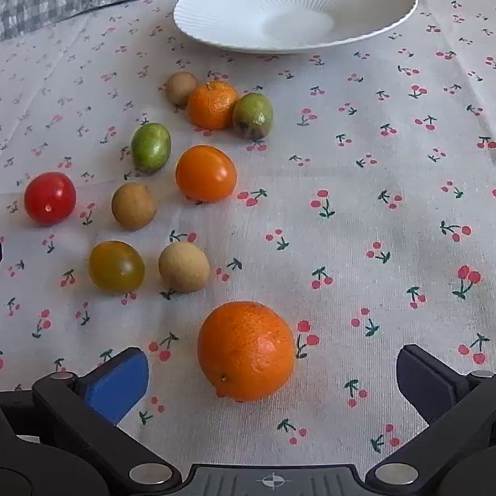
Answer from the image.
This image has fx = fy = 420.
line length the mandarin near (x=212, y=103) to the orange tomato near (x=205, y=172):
6.5 cm.
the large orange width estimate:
4.2 cm.
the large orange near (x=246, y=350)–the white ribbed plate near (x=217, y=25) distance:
29.7 cm.
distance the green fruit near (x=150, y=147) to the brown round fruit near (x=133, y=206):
4.8 cm.
